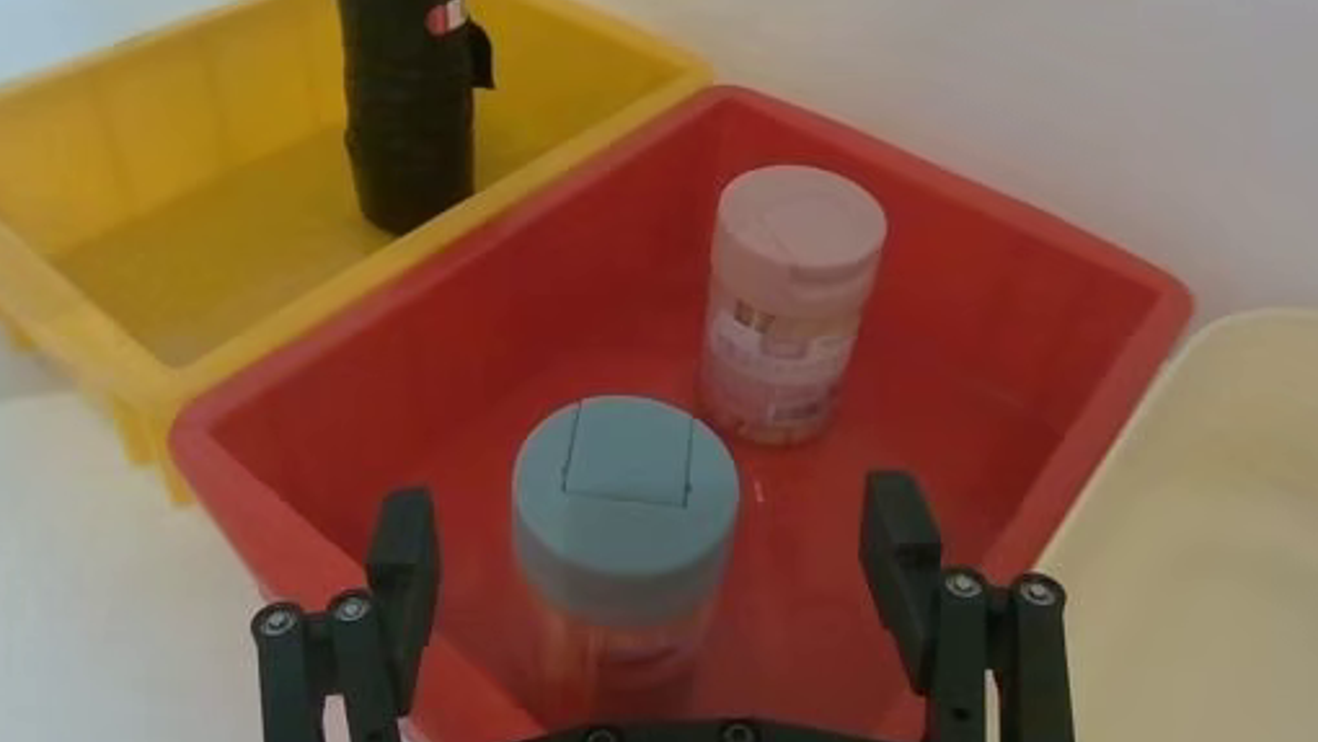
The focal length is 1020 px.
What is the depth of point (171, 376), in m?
0.253
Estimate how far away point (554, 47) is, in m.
0.416
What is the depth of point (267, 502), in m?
0.228
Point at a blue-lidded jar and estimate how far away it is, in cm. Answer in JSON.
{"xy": [624, 508], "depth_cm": 21.3}
